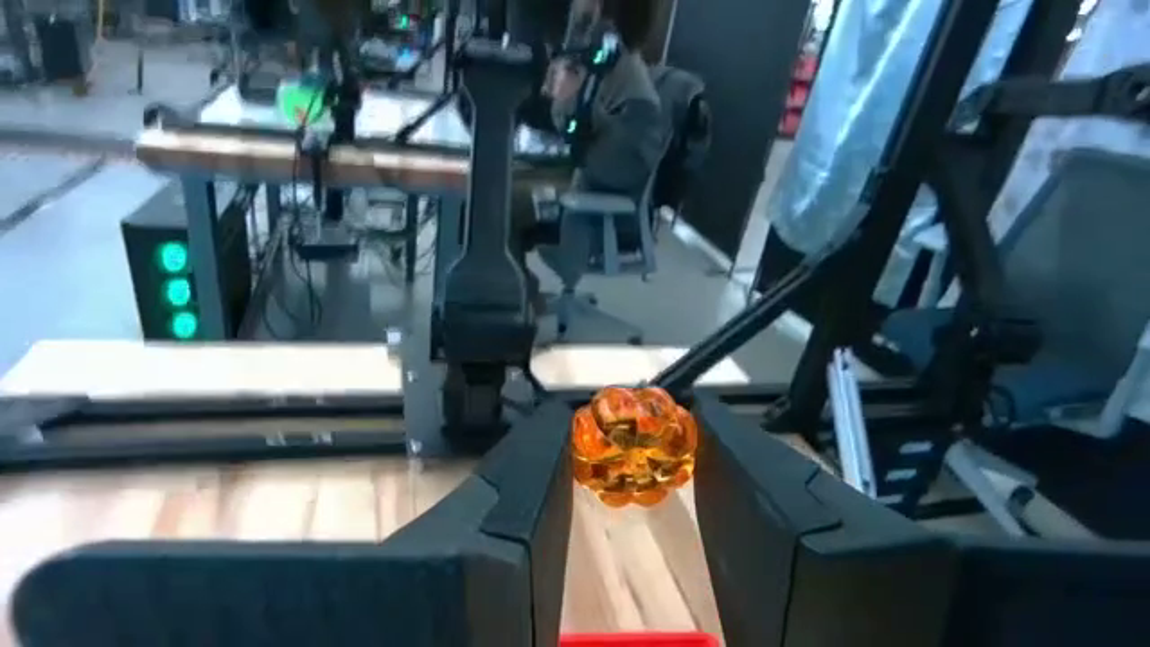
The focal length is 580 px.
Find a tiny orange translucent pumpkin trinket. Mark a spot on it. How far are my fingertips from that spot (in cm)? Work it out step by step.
Where the fingertips would meet: pixel (632, 430), depth ≈ 11.0 cm
Tiny orange translucent pumpkin trinket: pixel (633, 430), depth ≈ 10.6 cm
Forward = object depth - fingertip depth = 10.6 - 11.0 = -0.4 cm
Right of the fingertips ≈ 0.0 cm
Down from the fingertips ≈ -0.1 cm
Distance = √(forward² + right² + down²) = √((-0.4)² + 0.0² + (-0.1)²) = 0.4 cm
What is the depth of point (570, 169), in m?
1.735
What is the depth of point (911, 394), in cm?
74.2
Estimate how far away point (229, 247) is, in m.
1.781
